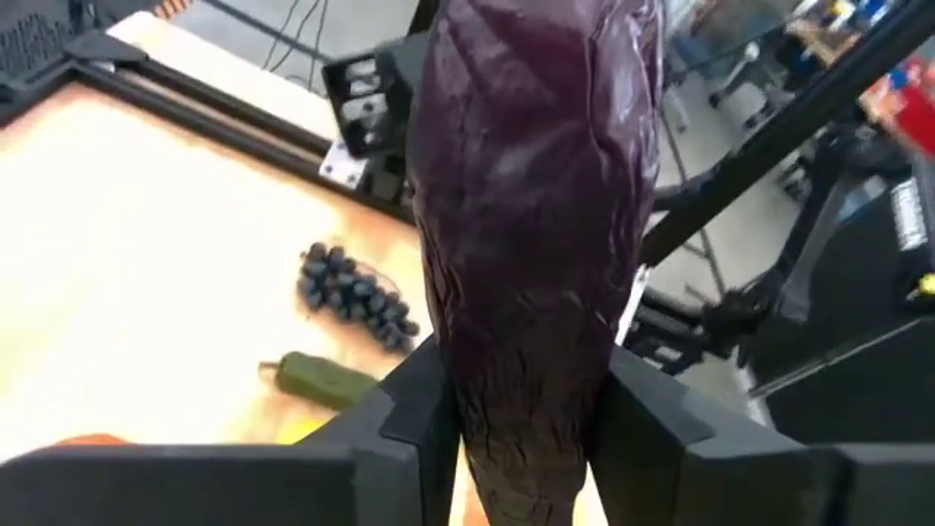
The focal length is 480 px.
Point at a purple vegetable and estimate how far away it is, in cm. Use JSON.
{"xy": [533, 250], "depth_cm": 6.8}
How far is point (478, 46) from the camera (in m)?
0.059
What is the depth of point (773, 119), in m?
0.512
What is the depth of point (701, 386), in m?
2.092
